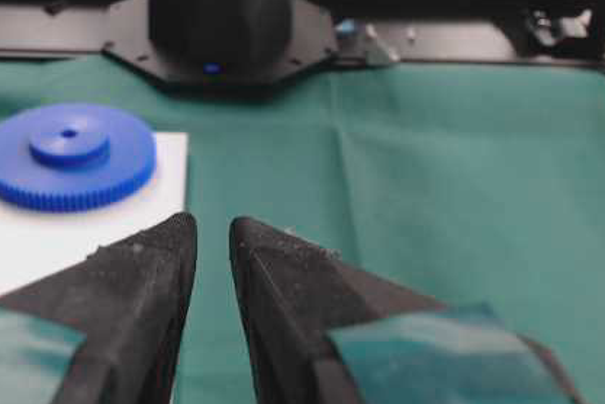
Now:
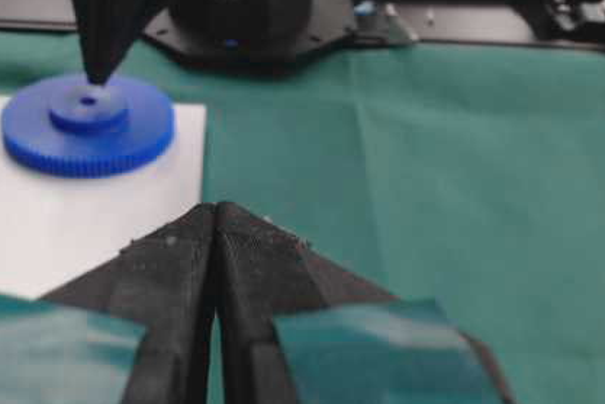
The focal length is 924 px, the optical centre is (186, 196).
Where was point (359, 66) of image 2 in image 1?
[340, 88]
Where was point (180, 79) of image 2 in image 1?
[161, 107]
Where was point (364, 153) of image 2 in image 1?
[347, 179]
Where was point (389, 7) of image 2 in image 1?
[369, 29]
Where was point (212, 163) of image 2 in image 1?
[194, 194]
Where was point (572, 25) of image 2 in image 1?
[552, 41]
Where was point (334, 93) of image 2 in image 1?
[316, 117]
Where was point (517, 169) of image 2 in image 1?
[500, 192]
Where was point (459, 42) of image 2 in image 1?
[440, 61]
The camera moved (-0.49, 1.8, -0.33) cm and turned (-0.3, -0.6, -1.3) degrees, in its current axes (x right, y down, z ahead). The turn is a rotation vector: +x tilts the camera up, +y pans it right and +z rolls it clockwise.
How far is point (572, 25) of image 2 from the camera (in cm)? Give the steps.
Match in image 1: (552, 41)
Lens distortion: small
Without the rotation = (552, 41) rotated by (0.3, 0.6, 1.3) degrees = (567, 44)
Shift in y = 44 − 25 = 19 px
Pixels from centre = 44 − 196 = -152 px
Depth = (focal length × move down − pixels from centre × move ahead) / shift = (924 × 1.8 − (-152) × (-0.33)) / 19 = (1663.2 − 50.16) / 19 = 1613.04 / 19 = 84.9 cm
